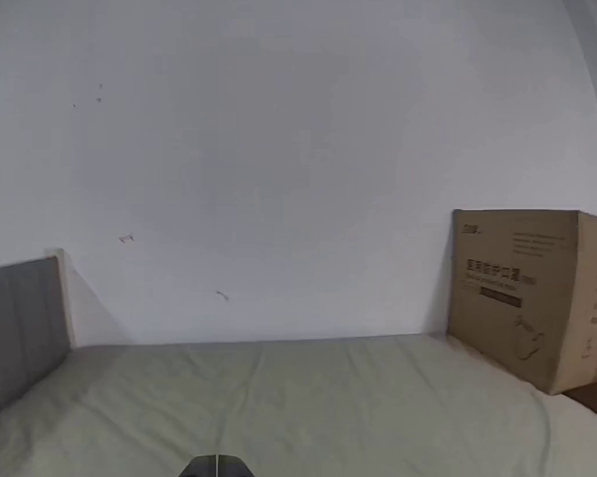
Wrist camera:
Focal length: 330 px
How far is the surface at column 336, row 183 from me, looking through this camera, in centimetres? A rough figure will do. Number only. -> 119
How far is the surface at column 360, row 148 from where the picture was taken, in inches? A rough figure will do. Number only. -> 47
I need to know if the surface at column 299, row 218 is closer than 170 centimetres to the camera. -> Yep
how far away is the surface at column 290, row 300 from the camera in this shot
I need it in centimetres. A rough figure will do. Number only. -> 116
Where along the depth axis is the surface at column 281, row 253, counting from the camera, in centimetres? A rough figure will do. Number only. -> 115
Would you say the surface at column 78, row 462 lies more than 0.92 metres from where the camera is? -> Nope
